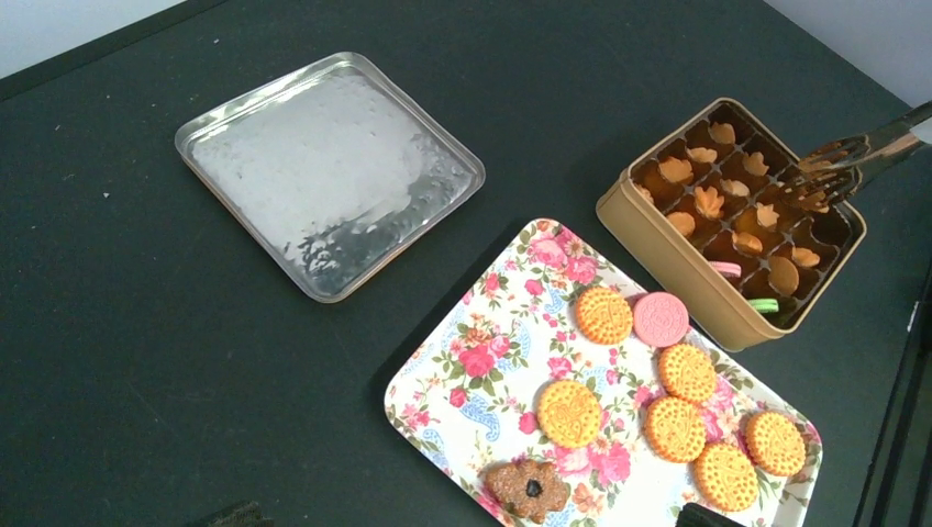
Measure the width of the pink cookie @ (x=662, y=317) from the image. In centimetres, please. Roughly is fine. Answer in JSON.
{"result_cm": 4}

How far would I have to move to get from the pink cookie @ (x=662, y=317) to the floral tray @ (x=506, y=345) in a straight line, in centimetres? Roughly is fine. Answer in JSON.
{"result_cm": 13}

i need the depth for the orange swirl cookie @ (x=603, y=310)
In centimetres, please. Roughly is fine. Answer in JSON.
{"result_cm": 38}

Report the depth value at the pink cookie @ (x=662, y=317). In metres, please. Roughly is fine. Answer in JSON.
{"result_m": 0.39}

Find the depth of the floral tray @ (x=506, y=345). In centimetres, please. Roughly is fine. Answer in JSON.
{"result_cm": 36}

